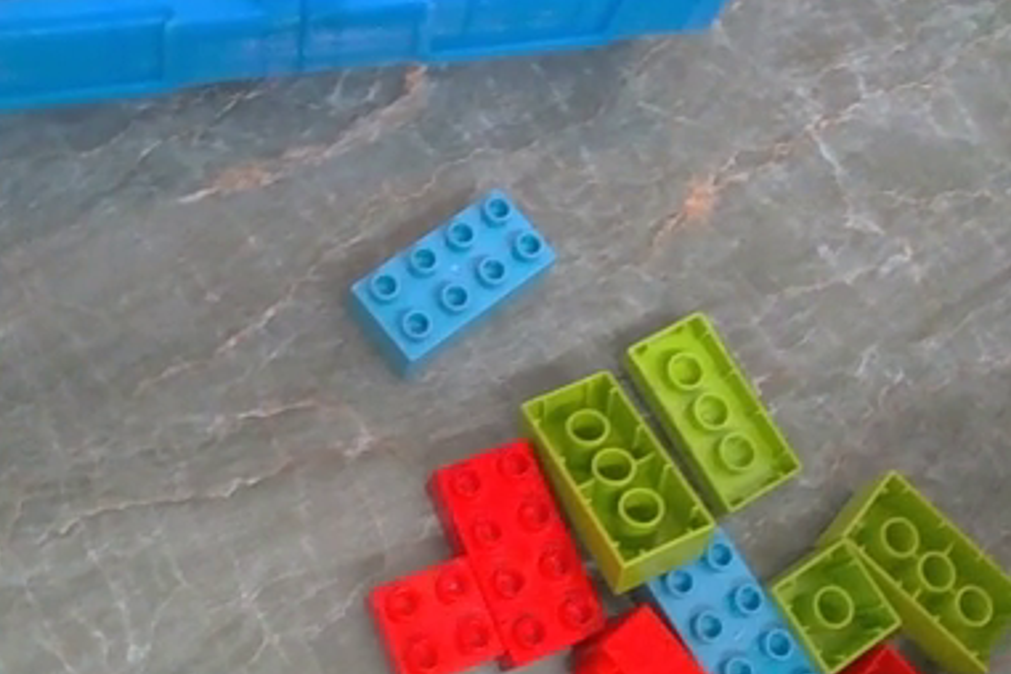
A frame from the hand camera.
Query: The light blue lego at (473,266) — how wide is it in reality?
1: 18 millimeters 2: 32 millimeters 3: 54 millimeters
Result: 2: 32 millimeters
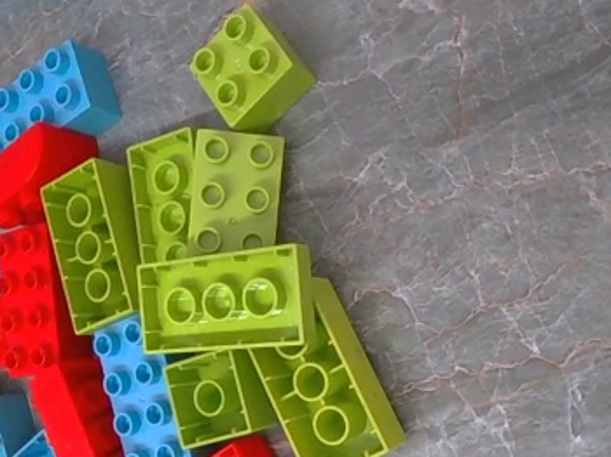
Query: The studs-up lime brick at (248,68) — how wide is it in reality?
1: 37 millimeters 2: 26 millimeters
Result: 1: 37 millimeters
